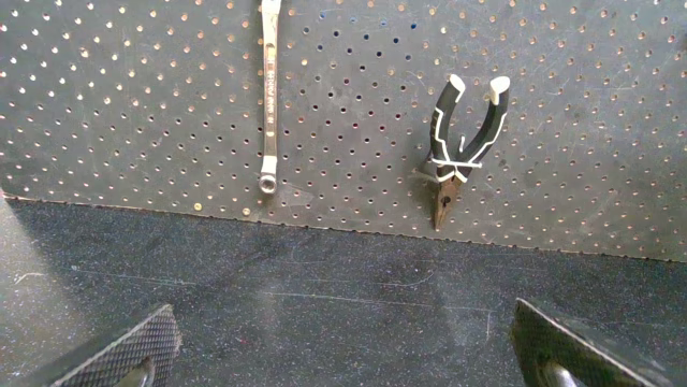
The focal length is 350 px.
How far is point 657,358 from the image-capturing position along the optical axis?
0.909ft

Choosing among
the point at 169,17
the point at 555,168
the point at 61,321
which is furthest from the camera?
the point at 555,168

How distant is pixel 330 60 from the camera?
30.5 centimetres

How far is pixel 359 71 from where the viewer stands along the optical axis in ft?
1.012

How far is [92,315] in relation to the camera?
260 mm

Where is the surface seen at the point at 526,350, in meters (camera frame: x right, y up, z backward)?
(0.046, -0.038, -0.084)

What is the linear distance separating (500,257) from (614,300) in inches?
4.13

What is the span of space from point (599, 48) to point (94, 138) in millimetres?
471

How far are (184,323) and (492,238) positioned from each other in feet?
1.035

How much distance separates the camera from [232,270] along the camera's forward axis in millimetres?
314

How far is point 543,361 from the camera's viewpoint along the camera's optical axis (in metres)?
0.075

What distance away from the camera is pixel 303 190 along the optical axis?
14.26 inches

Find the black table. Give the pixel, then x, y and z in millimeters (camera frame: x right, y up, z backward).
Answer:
[321,290], at (-13, -84, -304)

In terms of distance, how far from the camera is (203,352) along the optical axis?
0.244m

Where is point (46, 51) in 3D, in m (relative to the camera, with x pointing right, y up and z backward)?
(-0.255, 0.126, -0.304)

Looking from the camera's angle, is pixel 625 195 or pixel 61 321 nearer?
pixel 61 321

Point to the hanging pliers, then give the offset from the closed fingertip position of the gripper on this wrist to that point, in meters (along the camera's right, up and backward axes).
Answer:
[441,127], offset (0.088, 0.092, -0.193)

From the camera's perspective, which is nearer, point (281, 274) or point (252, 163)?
point (281, 274)

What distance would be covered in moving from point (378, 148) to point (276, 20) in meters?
0.144
